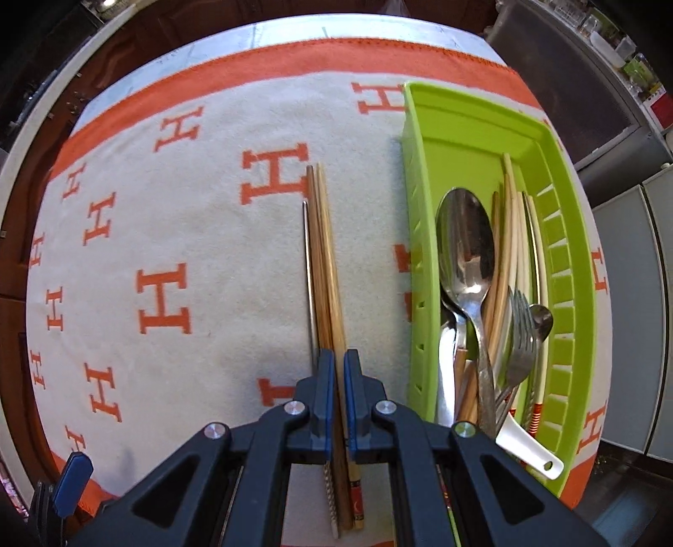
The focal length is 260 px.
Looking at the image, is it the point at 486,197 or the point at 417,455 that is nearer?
the point at 417,455

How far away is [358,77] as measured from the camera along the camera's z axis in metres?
0.165

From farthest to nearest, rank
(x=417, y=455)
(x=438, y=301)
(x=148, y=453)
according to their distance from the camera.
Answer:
(x=148, y=453) > (x=438, y=301) > (x=417, y=455)

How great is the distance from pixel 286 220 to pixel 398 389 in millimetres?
118

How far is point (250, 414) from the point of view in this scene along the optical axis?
0.438 ft

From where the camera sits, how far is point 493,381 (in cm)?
11.5

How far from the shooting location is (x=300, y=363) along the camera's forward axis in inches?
5.42

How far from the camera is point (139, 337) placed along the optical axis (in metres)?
0.138

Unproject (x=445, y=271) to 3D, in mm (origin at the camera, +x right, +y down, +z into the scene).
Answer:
(54, -10, 121)

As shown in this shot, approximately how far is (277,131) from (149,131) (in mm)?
141

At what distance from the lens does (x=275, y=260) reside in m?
0.145

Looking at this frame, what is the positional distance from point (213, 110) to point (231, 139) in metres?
0.049

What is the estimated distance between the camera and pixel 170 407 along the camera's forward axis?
133 mm

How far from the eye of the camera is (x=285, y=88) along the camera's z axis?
0.533 feet

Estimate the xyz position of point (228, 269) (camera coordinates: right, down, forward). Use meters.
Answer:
(-0.065, -0.012, 0.144)

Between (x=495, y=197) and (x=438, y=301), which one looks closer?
(x=438, y=301)

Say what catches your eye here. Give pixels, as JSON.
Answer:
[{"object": "lime-green slotted plastic tray", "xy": [420, 235]}]

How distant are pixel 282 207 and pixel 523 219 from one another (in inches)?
6.42
